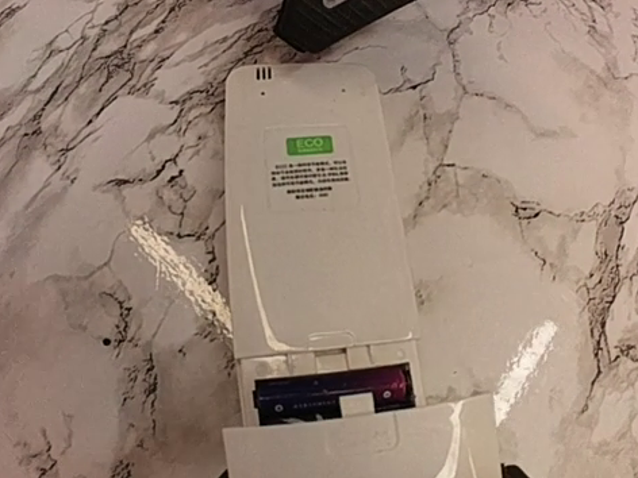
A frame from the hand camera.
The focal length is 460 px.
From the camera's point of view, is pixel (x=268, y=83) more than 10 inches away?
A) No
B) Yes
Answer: A
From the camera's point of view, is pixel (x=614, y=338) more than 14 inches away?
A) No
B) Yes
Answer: A
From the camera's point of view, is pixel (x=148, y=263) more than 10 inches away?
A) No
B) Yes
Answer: A
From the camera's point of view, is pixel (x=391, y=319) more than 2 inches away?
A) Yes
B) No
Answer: A
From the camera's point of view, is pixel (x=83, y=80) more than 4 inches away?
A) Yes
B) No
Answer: A
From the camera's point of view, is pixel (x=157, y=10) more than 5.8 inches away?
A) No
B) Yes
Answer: B
